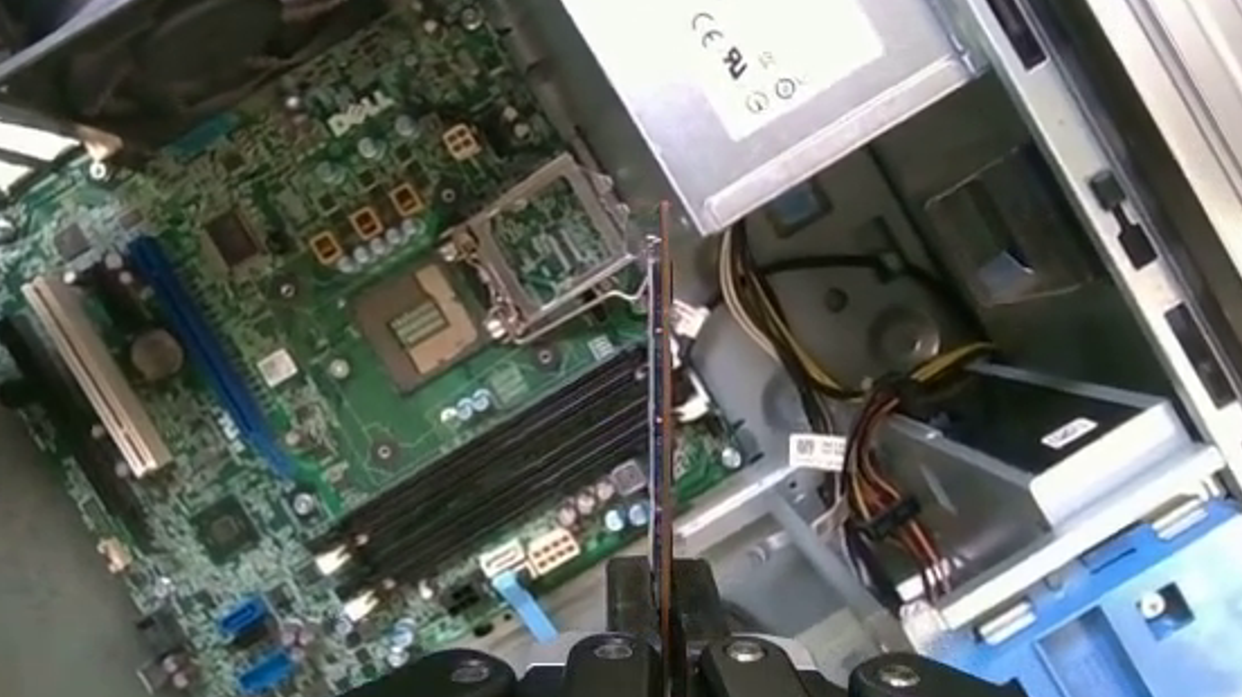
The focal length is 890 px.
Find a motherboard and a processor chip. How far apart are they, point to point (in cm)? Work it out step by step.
Motherboard: pixel (318, 349), depth ~ 35.6 cm
Processor chip: pixel (419, 324), depth ~ 35.5 cm
Gap in the image plane ~ 4.2 cm
Depth gap = 35.6 - 35.5 = 0.1 cm
Total distance = sqrt(gap in the image plane**2 + depth gap**2) = sqrt(4.2**2 + 0.1**2) = 4.2 cm
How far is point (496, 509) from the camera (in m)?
0.35
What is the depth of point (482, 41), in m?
0.35
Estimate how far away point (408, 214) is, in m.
0.35
